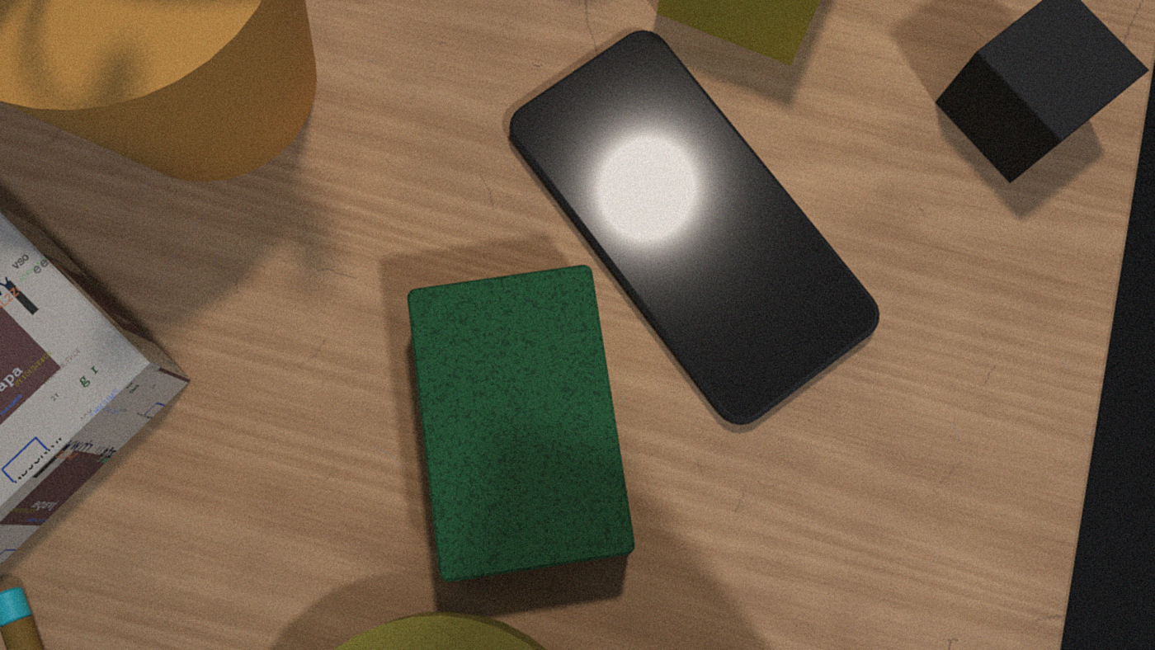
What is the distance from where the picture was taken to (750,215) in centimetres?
37.7

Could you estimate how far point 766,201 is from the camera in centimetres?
37.8

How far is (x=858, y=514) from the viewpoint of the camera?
0.362m

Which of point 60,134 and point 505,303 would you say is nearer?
point 505,303

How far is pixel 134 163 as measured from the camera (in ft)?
1.276

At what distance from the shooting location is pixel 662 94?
1.269 feet

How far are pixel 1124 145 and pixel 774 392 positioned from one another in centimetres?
17.1

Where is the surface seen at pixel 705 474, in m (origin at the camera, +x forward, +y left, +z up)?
(0.365, -0.046, -0.054)

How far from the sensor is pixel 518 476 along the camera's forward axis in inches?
13.12

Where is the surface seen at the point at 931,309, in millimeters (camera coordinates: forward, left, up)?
(378, -131, 6)

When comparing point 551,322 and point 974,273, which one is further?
point 974,273

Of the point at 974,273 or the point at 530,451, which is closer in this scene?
the point at 530,451

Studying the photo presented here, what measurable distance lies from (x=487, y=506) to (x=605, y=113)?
0.507 ft

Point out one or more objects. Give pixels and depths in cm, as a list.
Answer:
- cube (1038, 83): 35.1 cm
- phone (694, 226): 37.6 cm

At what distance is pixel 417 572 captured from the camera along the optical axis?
0.358 metres

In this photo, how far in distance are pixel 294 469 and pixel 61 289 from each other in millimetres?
98

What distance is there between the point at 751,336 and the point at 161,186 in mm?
229

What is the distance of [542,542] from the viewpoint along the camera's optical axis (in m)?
0.329
